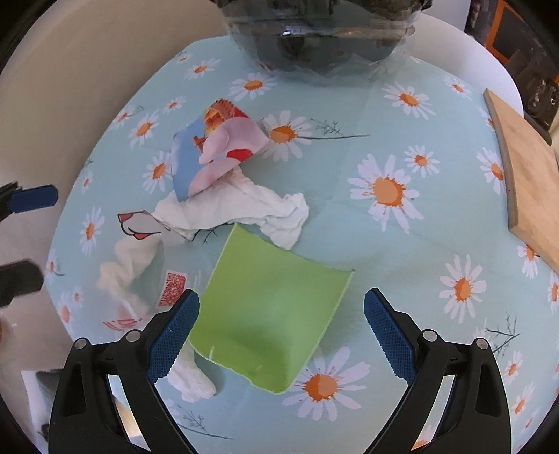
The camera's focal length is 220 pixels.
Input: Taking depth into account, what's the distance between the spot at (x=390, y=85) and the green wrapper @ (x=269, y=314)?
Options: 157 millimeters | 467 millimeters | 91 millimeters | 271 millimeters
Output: 271 millimeters
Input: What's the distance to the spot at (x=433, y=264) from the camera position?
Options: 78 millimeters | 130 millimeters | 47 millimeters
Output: 130 millimeters
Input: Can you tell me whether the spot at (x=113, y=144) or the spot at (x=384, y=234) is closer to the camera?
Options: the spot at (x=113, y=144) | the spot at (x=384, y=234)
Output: the spot at (x=384, y=234)
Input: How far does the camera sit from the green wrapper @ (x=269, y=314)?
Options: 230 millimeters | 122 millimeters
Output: 122 millimeters
